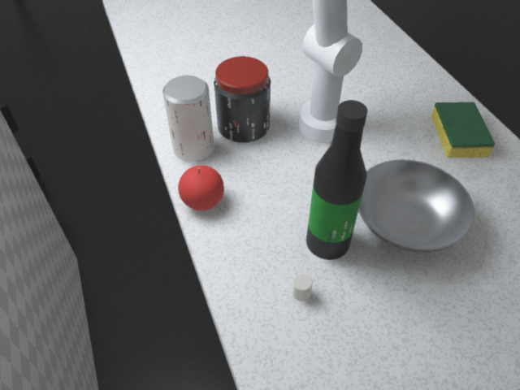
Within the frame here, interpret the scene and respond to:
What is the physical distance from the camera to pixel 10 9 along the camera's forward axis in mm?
2911

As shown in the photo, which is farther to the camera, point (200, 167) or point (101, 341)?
point (101, 341)

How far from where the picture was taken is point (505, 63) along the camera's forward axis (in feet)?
8.39

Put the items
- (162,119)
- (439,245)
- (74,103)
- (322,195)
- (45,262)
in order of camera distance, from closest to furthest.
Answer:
(322,195) < (439,245) < (162,119) < (45,262) < (74,103)

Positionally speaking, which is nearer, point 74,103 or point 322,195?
point 322,195

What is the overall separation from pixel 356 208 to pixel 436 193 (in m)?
0.19

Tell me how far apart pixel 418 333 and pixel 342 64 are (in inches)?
14.67

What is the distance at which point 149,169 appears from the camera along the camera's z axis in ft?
6.72

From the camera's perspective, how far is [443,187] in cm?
69.1

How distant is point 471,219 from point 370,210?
0.434 ft

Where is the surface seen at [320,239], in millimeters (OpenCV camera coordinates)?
(77, 56, 616)

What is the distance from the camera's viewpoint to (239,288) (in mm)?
616

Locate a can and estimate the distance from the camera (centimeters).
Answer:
(189, 117), 68.9 centimeters

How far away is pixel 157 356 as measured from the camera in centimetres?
152.0

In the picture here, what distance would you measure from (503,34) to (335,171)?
8.906 feet

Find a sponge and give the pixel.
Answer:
(461,130)

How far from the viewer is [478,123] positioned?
77.9 centimetres

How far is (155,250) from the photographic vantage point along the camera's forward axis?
1.78m

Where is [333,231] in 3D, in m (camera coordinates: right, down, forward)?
(0.091, 0.045, 0.595)
